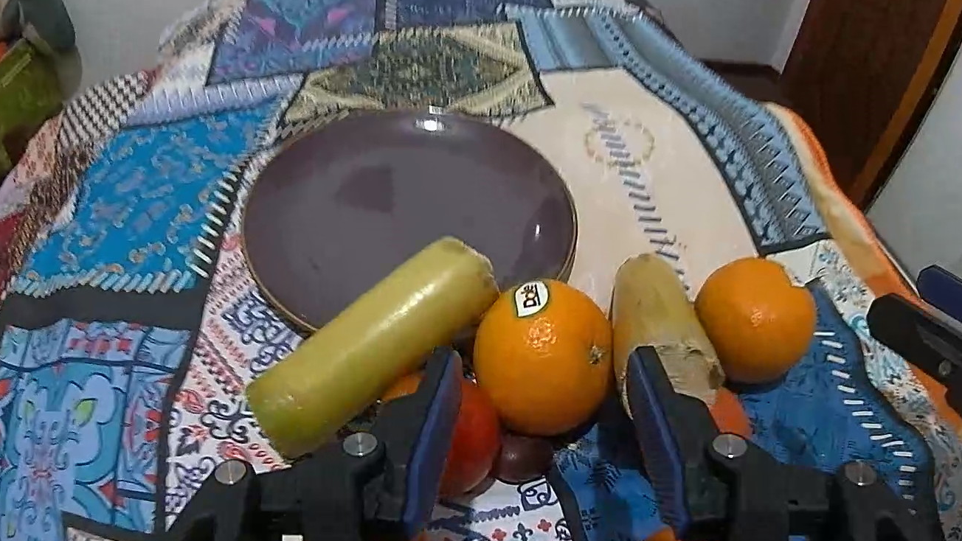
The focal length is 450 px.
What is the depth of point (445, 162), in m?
0.30
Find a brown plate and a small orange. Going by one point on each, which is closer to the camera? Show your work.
Brown plate: at (370, 189), depth: about 27.1 cm
Small orange: at (543, 341), depth: about 16.3 cm
Depths: 16.3 < 27.1
Closer: small orange
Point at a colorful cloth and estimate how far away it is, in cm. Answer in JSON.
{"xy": [481, 32], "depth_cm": 47.4}
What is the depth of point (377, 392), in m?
0.15
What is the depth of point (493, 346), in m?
0.17
